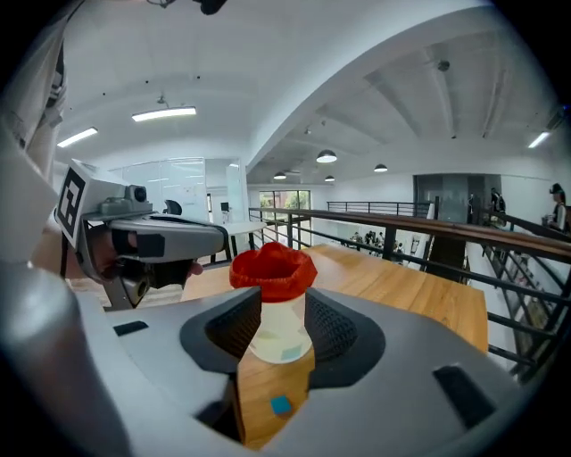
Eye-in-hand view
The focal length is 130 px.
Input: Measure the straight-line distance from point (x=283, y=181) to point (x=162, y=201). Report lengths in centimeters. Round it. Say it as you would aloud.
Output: Five hundred fifty-five centimetres.
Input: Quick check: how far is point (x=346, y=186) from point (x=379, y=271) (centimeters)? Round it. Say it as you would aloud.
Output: Seven hundred forty-nine centimetres.
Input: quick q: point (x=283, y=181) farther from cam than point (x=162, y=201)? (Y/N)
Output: Y.
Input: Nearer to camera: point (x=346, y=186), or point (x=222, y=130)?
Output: Point (x=222, y=130).
